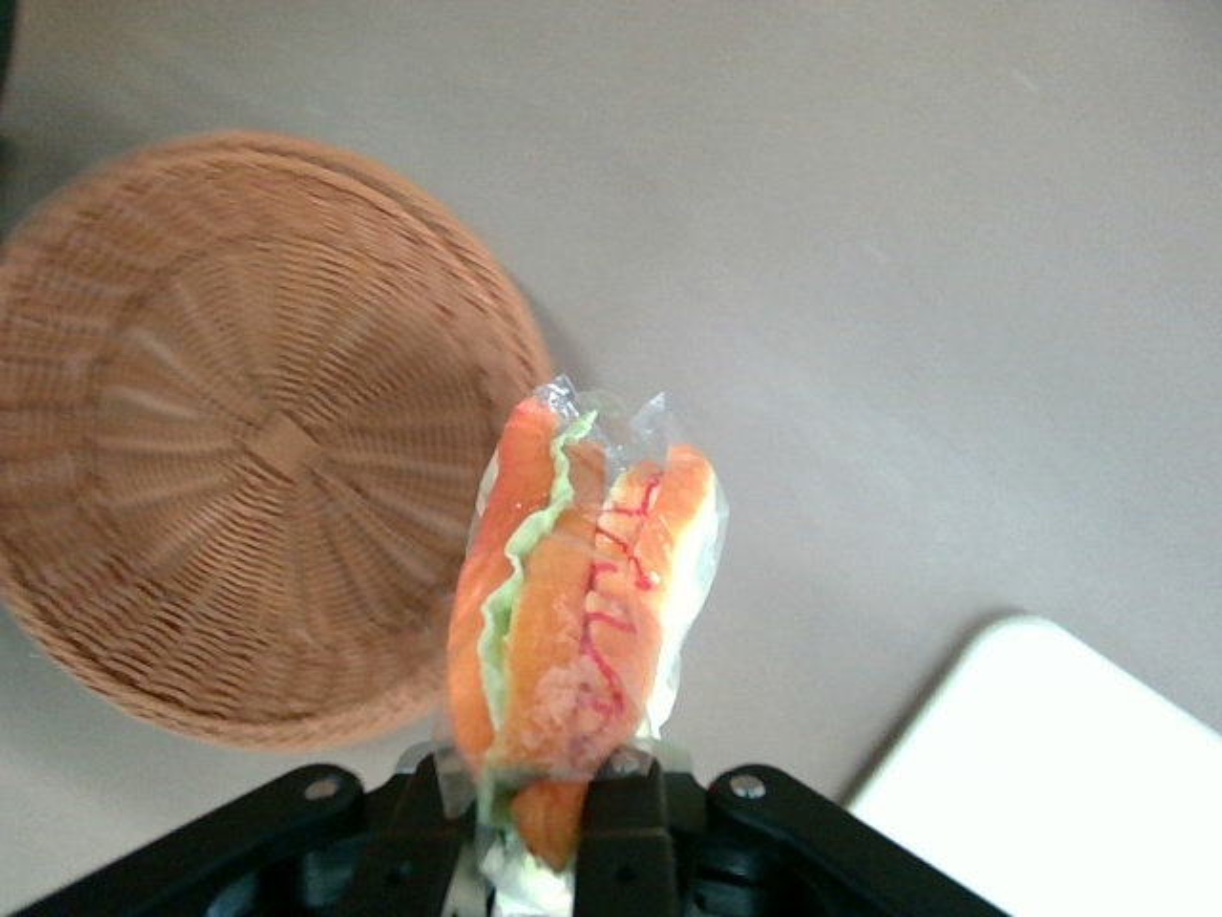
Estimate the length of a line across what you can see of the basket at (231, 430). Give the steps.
True size ≈ 28.8 cm
Edges: (134, 712), (333, 151)
Size in pixels = √((333 − 134)² + (712 − 151)²) = 595 px
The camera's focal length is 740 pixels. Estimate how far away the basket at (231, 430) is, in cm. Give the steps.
Distance from the camera = focal length × true size / size in pixels = 740 × 28.8 / 595 = 35.8 cm
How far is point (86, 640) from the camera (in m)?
0.37
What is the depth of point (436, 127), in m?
0.38
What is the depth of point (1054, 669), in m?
0.41
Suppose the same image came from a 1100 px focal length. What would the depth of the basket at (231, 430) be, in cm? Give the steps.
Distance from the camera = focal length × true size / size in pixels = 1100 × 28.8 / 595 = 53.2 cm
